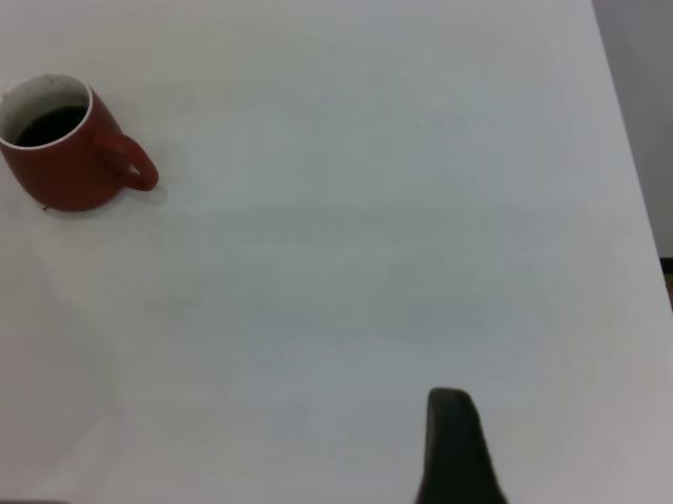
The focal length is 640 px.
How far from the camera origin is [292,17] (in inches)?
26.08

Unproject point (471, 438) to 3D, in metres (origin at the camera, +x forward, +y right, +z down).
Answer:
(0.104, 0.023, 0.029)

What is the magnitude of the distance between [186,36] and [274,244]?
259 millimetres

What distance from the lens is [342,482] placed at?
445 millimetres

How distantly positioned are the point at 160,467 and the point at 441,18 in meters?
0.505

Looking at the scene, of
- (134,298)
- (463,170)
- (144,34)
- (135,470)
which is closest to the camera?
(135,470)

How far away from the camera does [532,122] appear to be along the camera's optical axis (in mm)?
599

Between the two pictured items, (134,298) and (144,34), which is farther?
(144,34)

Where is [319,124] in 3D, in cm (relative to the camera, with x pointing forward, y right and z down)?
(59.6, -1.1, -12.4)

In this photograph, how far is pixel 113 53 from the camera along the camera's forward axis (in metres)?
0.636

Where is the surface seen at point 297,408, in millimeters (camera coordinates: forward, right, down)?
(470, -25, 111)

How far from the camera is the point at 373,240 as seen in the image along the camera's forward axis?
1.762 feet

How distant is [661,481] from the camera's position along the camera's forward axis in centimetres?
44.8

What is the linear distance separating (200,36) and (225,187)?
0.614ft

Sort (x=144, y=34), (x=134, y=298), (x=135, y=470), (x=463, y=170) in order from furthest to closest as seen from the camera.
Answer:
(x=144, y=34), (x=463, y=170), (x=134, y=298), (x=135, y=470)

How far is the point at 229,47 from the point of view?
641mm

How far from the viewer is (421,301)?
51.1 centimetres

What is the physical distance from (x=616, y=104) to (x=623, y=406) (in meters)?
0.295

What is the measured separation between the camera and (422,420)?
18.38 inches

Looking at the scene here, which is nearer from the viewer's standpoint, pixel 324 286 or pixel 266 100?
pixel 324 286

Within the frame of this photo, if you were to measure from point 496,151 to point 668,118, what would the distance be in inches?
19.06

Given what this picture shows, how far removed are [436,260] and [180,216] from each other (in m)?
0.220

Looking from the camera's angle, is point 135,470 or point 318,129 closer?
point 135,470
